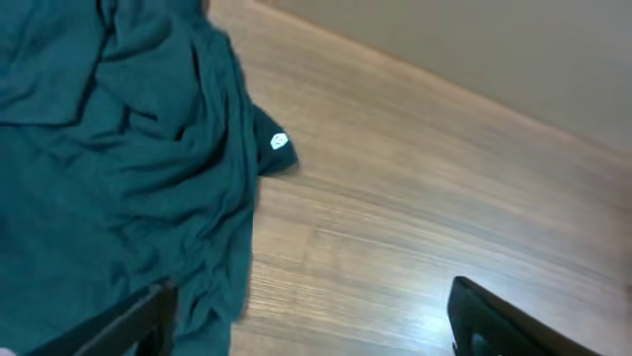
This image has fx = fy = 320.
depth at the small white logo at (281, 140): 36.4 centimeters
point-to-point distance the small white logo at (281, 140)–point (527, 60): 34.7 centimeters
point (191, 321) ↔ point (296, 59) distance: 33.2 centimeters
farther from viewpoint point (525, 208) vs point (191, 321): point (525, 208)
